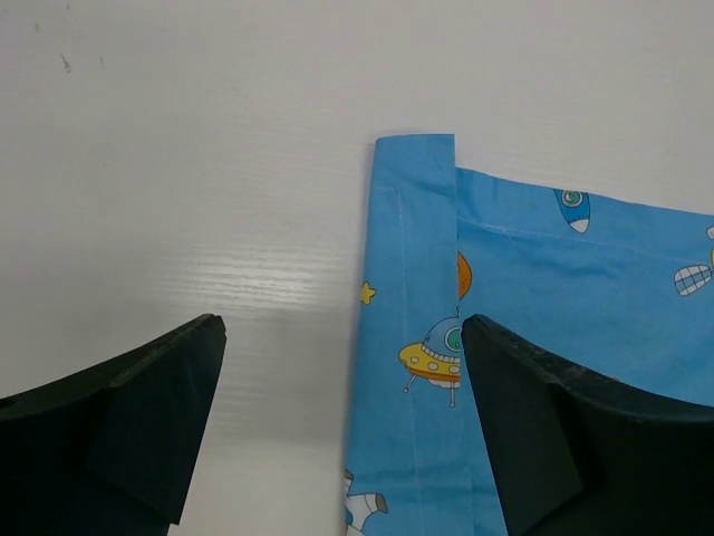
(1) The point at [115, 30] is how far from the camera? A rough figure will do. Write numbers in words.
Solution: Twenty-five centimetres
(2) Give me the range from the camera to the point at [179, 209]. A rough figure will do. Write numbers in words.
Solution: Twenty-four centimetres
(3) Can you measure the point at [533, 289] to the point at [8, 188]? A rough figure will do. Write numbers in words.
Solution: Thirty centimetres
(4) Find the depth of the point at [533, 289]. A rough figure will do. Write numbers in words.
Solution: Twenty-four centimetres
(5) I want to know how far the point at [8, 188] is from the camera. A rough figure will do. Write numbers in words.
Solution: Twenty-four centimetres
